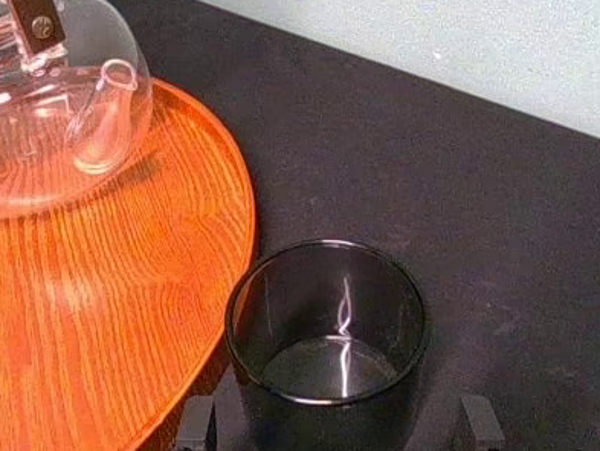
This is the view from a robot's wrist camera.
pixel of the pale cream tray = Not in this picture.
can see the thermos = No.
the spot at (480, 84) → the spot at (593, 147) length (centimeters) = 8.3
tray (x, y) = (55, 318)
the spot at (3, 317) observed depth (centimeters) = 27.0
